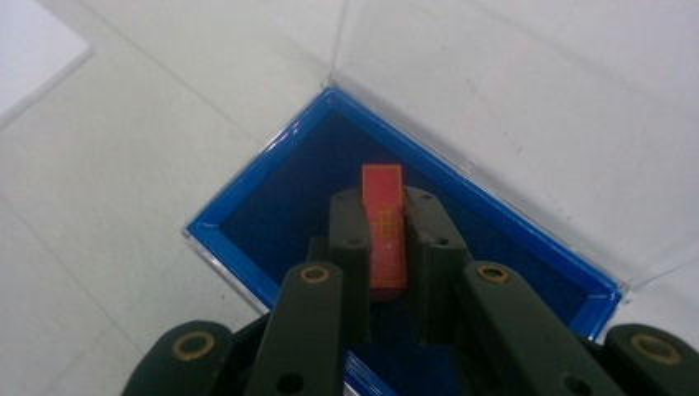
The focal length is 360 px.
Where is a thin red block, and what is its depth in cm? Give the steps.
Pixel: (383, 223)
Opposite edges: (381, 163), (386, 297)
Span in the image = sqrt((386 - 381)^2 + (297 - 163)^2) = 134 px
Real span: about 3.8 cm
Distance = focal length * real span / span in the image = 360 * 3.8 / 134 = 10.2 cm
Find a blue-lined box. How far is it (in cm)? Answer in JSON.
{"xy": [272, 212], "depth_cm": 13.5}
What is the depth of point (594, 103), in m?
0.163
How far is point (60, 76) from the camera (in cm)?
17.9
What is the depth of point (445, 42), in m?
0.177
